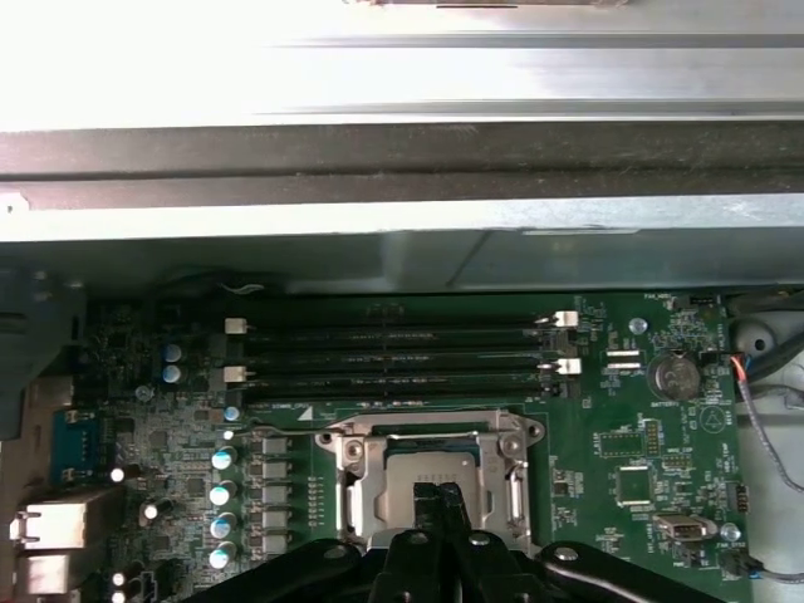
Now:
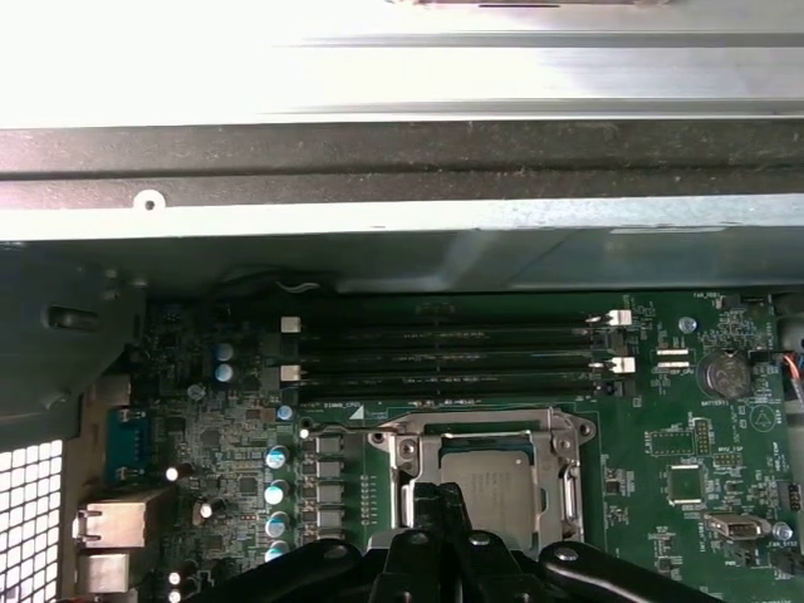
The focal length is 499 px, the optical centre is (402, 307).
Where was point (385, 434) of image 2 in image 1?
[332, 435]
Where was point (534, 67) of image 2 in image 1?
[491, 67]
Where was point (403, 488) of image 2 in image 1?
[349, 489]
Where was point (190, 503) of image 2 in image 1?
[137, 503]
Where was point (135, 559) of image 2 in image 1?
[75, 560]
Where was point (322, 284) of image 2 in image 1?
[268, 285]
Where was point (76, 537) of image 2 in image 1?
[14, 538]
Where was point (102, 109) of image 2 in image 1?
[57, 111]
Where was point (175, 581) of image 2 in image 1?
[119, 582]
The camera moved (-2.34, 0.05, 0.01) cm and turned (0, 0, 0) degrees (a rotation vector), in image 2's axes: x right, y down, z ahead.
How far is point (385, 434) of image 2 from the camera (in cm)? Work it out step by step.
In image 1: (332, 435)
Lens distortion: small
With the camera's turn undone = (332, 435) rotated by (0, 0, 0) degrees = (332, 435)
Shift in x = 332 - 385 = -53 px
Pixels from centre = 332 - 402 = -70 px
Depth = (focal length * move right - pixels from centre * move ahead) / shift = (499 * (-2.34) - (-70) * 0.01) / (-53) = (-1167.66 - (-0.7)) / (-53) = -1166.96 / (-53) = 22.0 cm
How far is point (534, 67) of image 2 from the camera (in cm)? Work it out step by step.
In image 1: (491, 67)
Lens distortion: small
With the camera's turn undone = (491, 67) rotated by (0, 0, 0) degrees = (491, 67)
Shift in x = 491 - 534 = -43 px
Pixels from centre = 491 - 402 = 89 px
Depth = (focal length * move right - pixels from centre * move ahead) / shift = (499 * (-2.34) - 89 * 0.01) / (-43) = (-1167.66 - 0.89) / (-43) = -1168.55 / (-43) = 27.2 cm
